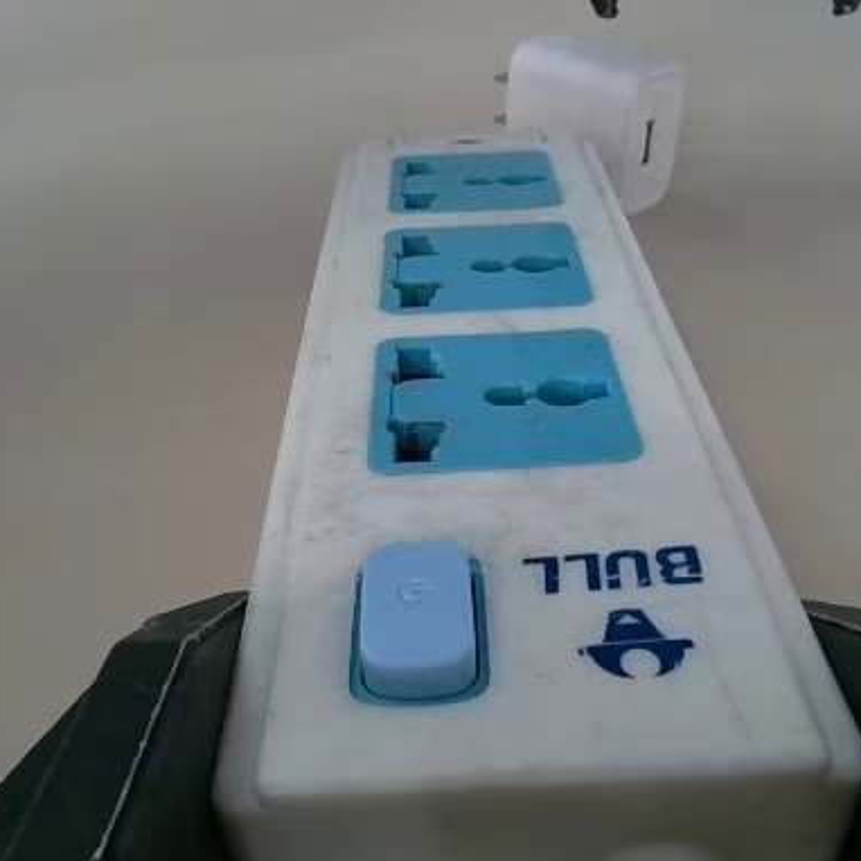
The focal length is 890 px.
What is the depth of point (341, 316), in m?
0.132
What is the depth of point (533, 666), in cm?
7.7
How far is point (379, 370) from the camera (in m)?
0.119
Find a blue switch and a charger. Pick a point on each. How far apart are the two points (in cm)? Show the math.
Blue switch: pixel (415, 623), depth ≈ 7.8 cm
Charger: pixel (593, 100), depth ≈ 21.7 cm
Difference across the image ≈ 12.2 cm
Depth difference = 21.7 - 7.8 = 13.9 cm
Distance = √(difference across the image² + depth difference²) = √(12.2² + 13.9²) = 18.5 cm
